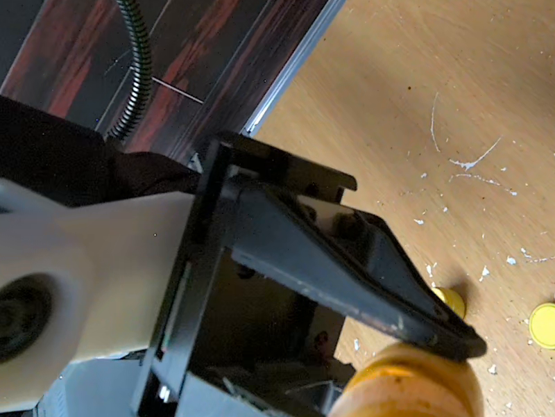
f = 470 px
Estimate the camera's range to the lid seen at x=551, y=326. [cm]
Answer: 32.2 cm.
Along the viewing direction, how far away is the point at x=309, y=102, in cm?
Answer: 63.3 cm.
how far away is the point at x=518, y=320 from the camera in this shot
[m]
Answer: 0.351 m.
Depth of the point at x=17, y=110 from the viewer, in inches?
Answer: 7.3 in.
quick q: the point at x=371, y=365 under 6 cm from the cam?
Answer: No.
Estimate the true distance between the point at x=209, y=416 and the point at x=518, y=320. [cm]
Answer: 29.5 cm.
